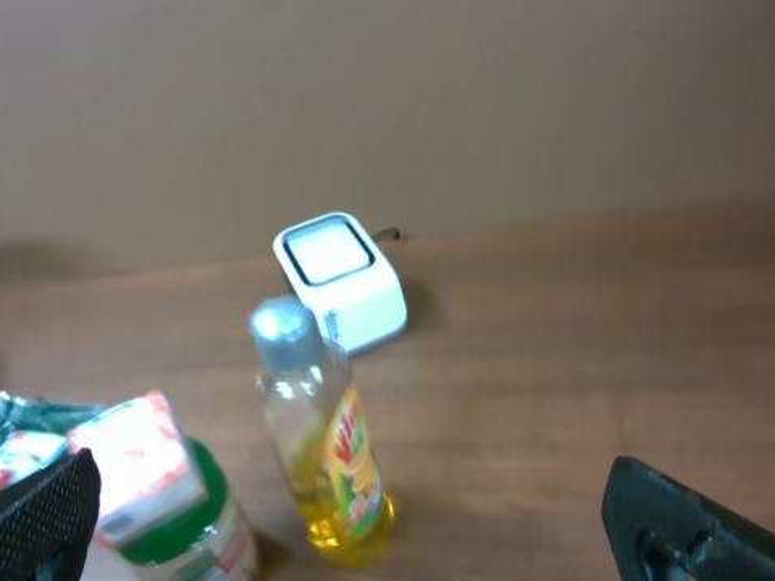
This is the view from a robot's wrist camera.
Looking down from my wrist, is the bottle at x=304, y=381 off to my left? Format: JSON -> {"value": true}
Along the direction of approach, how far does the bottle at x=304, y=381 lie ahead of the tips? Give it in mm. Format: JSON -> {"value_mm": 138}
